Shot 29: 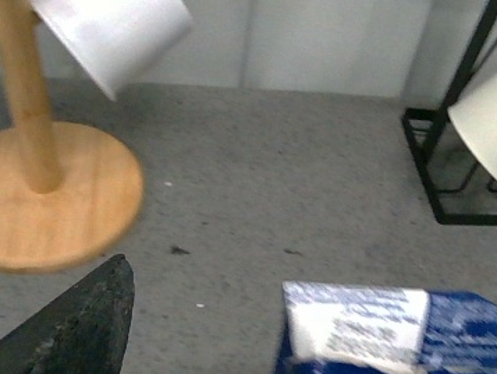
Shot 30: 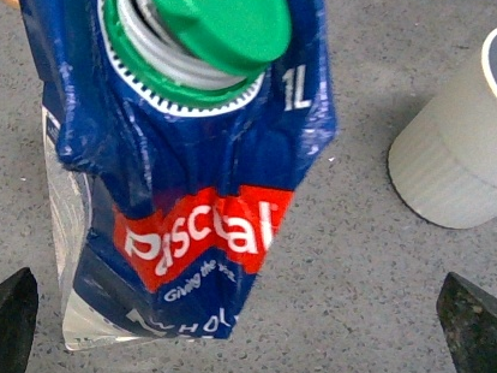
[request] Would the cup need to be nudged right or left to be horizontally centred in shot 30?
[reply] left
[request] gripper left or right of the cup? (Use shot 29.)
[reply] right
